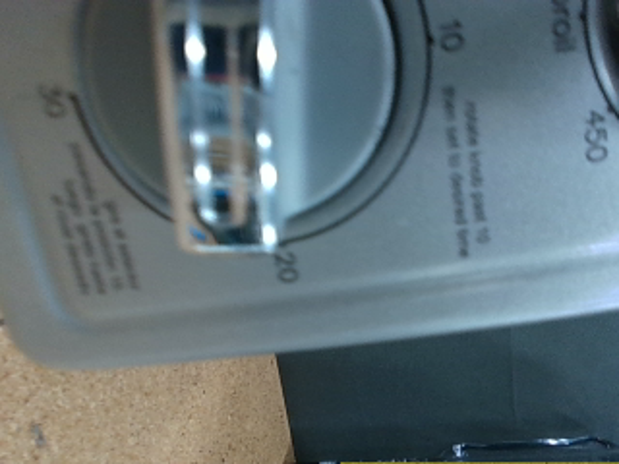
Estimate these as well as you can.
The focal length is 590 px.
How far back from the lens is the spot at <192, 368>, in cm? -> The spot at <192, 368> sits about 33.2 cm away.
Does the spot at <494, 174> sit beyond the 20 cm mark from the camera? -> No
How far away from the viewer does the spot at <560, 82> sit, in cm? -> The depth is 7.1 cm.
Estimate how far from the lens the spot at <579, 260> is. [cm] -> 7.8 cm or so.
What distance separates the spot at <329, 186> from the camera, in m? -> Close to 0.071 m.
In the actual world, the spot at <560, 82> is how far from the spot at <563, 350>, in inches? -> That's roughly 17.5 in.
